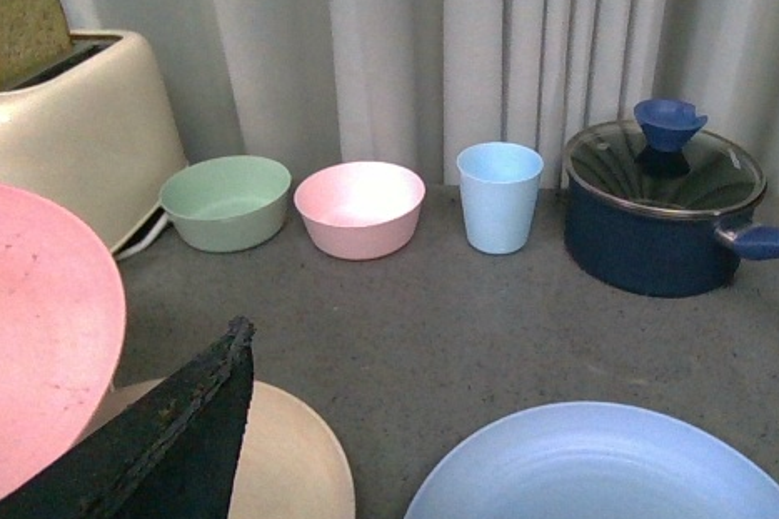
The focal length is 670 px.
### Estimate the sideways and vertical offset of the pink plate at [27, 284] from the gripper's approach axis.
left by 23.1 cm and down by 13.3 cm

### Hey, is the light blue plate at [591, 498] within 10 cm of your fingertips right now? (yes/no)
no

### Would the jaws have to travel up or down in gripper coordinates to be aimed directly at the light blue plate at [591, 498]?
down

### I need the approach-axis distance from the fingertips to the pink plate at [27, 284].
~19.1 cm

